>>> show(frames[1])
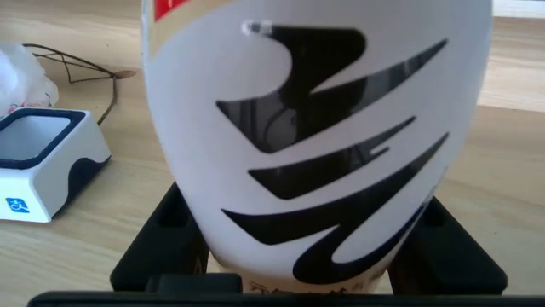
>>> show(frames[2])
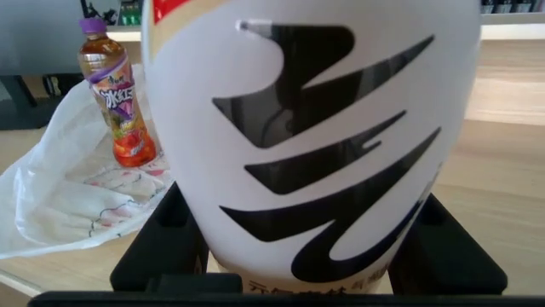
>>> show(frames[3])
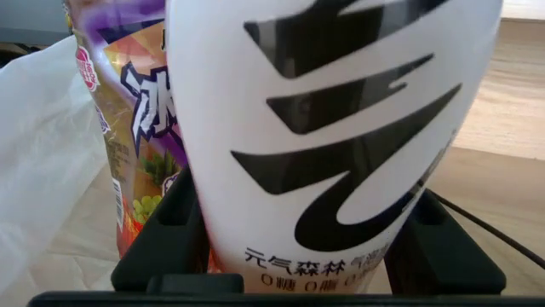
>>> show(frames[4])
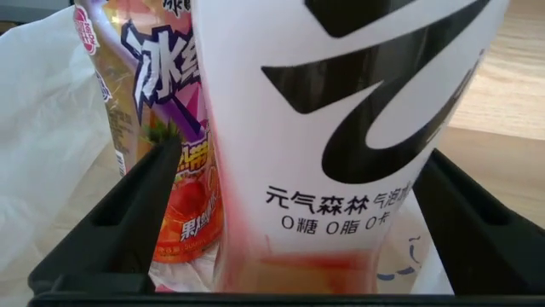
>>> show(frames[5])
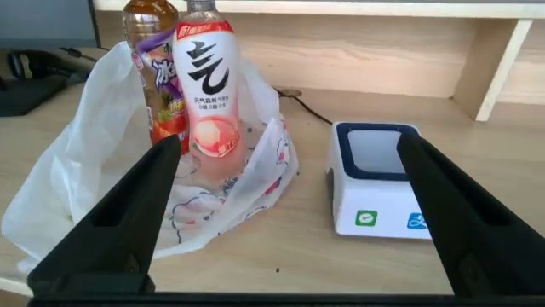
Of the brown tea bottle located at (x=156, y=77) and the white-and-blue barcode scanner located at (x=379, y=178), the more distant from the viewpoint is the brown tea bottle.
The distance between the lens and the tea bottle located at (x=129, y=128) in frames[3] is 123 millimeters.
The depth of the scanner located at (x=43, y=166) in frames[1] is 257 millimeters.
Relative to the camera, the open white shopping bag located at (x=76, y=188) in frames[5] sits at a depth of 263 millimeters.
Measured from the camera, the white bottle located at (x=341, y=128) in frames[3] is 51 millimeters away.
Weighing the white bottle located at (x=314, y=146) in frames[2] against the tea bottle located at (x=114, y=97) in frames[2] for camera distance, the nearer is the white bottle.
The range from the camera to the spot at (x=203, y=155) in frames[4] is 146 millimeters.
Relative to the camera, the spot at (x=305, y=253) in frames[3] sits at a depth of 68 millimeters.
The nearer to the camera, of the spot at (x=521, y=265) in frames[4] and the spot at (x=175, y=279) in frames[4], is the spot at (x=521, y=265) in frames[4].
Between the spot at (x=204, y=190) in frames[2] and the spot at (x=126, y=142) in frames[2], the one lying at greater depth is the spot at (x=126, y=142) in frames[2].
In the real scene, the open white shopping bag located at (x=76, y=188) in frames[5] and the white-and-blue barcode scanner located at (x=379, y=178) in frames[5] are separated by 284 millimeters, point to point.
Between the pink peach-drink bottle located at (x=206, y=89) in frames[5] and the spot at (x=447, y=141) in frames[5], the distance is 371 millimeters.
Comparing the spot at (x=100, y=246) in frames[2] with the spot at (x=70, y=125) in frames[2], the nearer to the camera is the spot at (x=100, y=246) in frames[2].
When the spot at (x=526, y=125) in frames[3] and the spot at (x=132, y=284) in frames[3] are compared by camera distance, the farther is the spot at (x=526, y=125) in frames[3].
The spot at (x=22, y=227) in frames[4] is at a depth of 149 millimeters.
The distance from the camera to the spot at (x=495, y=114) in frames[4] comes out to 358 millimeters.
